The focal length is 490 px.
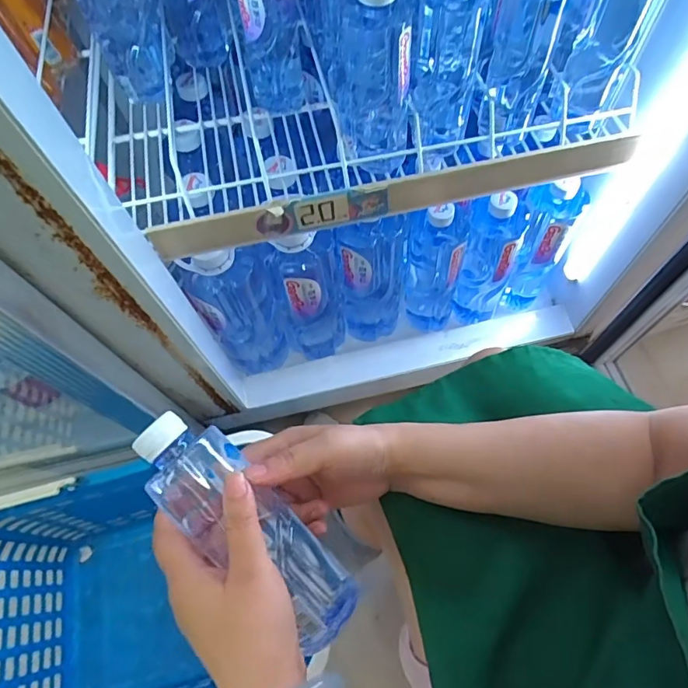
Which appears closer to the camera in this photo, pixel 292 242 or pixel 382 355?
pixel 292 242

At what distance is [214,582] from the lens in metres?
0.286

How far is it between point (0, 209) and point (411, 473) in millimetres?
324

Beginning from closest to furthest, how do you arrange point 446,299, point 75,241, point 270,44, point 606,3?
point 75,241 → point 606,3 → point 270,44 → point 446,299

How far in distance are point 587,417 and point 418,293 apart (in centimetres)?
36.8

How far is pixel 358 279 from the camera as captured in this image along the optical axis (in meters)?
0.613

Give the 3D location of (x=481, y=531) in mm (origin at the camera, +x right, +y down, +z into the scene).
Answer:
(106, 143, 377)

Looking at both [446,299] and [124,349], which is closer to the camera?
[124,349]

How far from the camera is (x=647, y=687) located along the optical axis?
214 millimetres

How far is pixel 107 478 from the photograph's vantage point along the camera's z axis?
65.1cm

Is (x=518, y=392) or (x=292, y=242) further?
(x=292, y=242)

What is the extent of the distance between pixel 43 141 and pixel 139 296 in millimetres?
137

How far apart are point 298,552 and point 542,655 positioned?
0.611 feet

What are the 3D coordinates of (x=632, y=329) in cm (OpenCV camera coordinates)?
(38.3, -2.0, 62.4)

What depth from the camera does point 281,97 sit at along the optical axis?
55.1cm

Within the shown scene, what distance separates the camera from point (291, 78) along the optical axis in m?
0.538

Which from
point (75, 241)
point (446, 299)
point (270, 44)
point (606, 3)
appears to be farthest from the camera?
point (446, 299)

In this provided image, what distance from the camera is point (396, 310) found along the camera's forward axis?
0.768 meters

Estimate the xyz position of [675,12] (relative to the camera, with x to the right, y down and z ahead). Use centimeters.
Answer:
(31.7, -31.6, 42.8)

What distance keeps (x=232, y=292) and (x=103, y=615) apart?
58.7 cm

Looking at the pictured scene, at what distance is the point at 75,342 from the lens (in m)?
0.426

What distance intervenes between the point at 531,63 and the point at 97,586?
37.06 inches

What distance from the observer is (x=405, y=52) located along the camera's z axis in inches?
14.95
